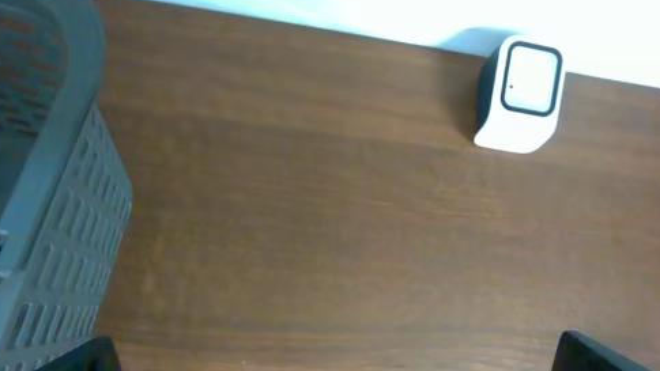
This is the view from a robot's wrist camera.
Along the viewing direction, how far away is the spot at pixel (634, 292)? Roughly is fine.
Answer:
56cm
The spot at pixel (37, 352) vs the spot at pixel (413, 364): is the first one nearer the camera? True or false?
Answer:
true
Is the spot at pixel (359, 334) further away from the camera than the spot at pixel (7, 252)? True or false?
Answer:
true
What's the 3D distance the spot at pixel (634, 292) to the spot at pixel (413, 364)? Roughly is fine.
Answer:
32cm
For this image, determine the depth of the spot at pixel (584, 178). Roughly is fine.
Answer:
60cm
